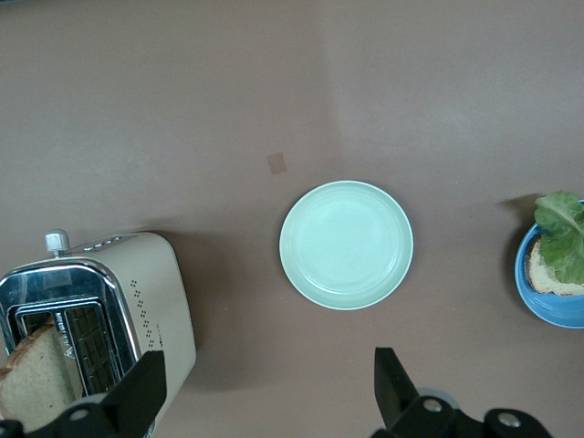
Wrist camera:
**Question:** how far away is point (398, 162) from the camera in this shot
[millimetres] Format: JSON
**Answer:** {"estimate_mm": 529}

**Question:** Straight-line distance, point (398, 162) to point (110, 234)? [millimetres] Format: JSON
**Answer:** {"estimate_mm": 467}

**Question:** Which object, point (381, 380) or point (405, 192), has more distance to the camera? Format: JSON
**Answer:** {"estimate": "point (405, 192)"}

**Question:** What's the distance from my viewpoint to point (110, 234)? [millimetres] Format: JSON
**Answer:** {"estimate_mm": 569}

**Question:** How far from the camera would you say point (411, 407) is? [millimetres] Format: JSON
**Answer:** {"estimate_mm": 105}

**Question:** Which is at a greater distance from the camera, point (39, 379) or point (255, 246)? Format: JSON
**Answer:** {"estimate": "point (255, 246)"}

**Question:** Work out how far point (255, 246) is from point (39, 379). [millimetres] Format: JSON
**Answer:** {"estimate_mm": 311}

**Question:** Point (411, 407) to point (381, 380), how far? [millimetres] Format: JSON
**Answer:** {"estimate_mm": 30}

